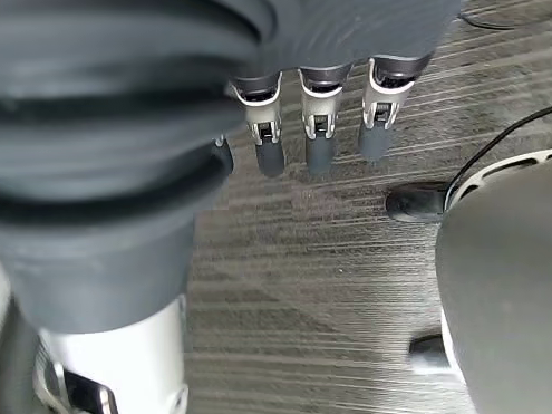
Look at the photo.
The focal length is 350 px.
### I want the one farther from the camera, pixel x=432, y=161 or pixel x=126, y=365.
Pixel x=432, y=161.

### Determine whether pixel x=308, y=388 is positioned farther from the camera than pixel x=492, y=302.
Yes.

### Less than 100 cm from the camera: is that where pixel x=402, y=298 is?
Yes.

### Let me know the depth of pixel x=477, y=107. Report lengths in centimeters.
55.0 cm.

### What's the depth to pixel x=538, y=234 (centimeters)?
10.5 cm.

